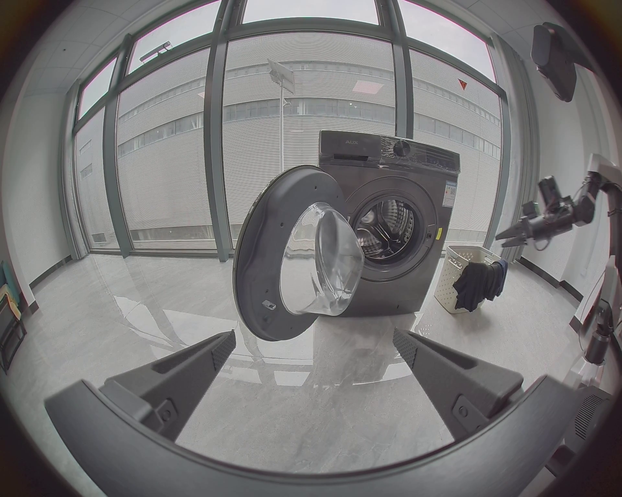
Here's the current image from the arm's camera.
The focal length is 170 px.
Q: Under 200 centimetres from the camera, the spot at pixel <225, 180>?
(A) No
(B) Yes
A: B
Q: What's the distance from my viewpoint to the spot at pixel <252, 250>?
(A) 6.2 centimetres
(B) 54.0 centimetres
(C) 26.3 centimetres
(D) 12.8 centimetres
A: C
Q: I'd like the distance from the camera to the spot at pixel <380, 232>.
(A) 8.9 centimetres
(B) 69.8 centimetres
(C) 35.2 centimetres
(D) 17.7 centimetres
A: B
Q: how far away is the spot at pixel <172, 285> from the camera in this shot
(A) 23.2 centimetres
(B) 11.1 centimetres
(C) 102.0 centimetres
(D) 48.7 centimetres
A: C
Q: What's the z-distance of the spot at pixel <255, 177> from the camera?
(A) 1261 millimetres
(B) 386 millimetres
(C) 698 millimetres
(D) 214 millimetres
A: A
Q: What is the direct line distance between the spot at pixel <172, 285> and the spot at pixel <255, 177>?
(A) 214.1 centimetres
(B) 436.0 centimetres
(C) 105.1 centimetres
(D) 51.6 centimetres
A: C
